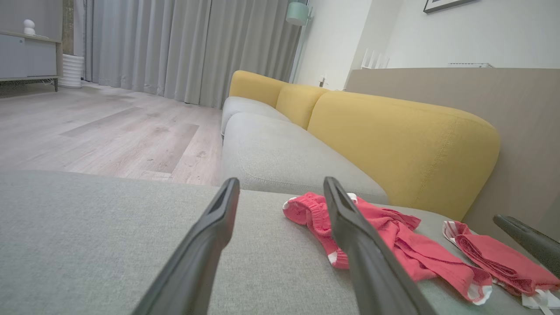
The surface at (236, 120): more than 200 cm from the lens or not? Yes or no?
no
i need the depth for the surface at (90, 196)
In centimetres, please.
roughly 29.2 cm
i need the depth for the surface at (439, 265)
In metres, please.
roughly 0.290 m
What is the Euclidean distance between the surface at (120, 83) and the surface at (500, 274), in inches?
roughly 158.1 in
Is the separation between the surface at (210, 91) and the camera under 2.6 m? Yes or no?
no
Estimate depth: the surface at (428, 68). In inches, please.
roughly 43.6 in
